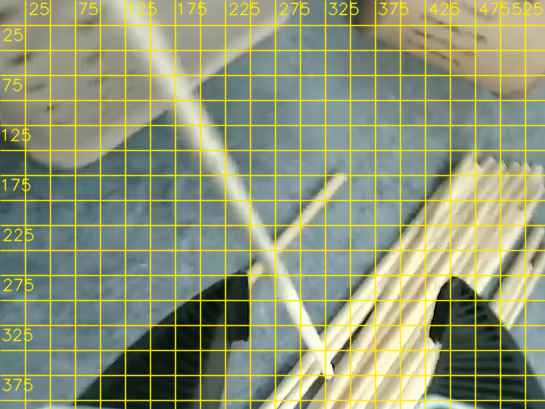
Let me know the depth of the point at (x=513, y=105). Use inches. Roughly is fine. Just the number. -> 10
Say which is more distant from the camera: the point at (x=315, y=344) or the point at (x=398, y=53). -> point at (x=398, y=53)
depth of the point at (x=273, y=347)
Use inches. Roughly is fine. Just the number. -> 7
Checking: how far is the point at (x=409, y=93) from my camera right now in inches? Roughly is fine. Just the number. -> 9
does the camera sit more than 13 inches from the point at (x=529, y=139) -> No
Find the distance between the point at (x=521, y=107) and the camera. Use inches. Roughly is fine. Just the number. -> 10
